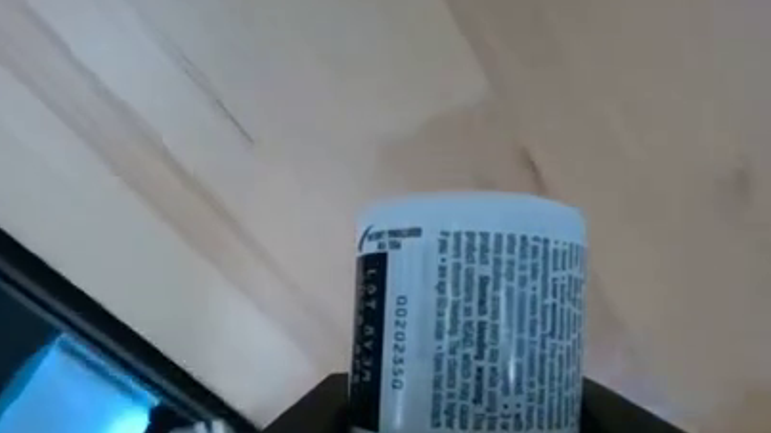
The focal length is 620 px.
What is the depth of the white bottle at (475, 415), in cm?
8.2
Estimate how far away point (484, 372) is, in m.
0.075
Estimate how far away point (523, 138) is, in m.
0.153
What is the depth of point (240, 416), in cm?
29.7
